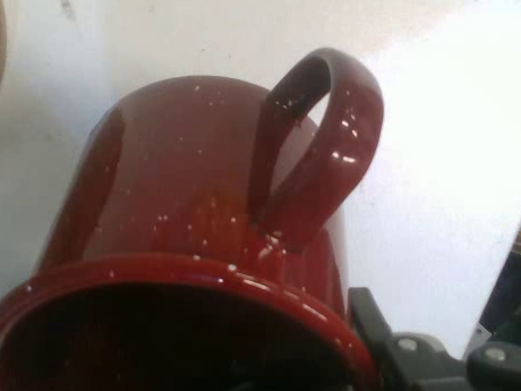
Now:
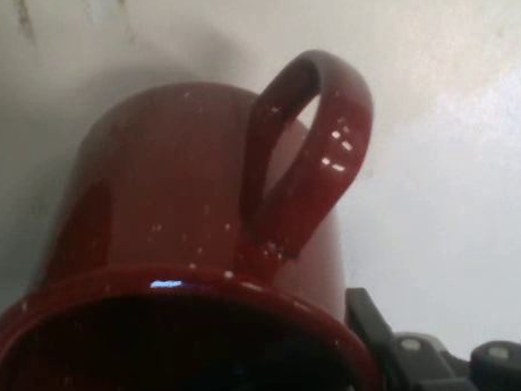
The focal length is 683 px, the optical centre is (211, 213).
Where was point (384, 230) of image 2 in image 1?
[381, 143]
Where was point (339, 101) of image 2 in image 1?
moved
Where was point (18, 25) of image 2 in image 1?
[61, 9]
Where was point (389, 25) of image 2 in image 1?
out of view
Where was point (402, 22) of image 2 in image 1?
out of view
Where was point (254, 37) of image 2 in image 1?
out of view
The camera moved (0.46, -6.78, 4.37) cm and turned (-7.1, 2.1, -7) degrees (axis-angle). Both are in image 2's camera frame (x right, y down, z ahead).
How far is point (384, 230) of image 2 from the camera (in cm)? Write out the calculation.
In image 1: (381, 143)
Lens distortion: small
With the camera's turn undone = (381, 143) rotated by (7.1, -2.1, 7) degrees = (370, 77)
Shift in y = 77 - 230 = -153 px
Pixels from centre = 77 - 213 = -136 px
Depth = (focal length * move down - pixels from centre * move ahead) / shift = (683 * (-6.78) - (-136) * 4.37) / (-153) = (-4630.74 - (-594.32)) / (-153) = -4036.42 / (-153) = 26.4 cm
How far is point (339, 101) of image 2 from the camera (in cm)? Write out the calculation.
In image 1: it moved, so can't triangulate
Estimated depth ≈ 12.7 cm
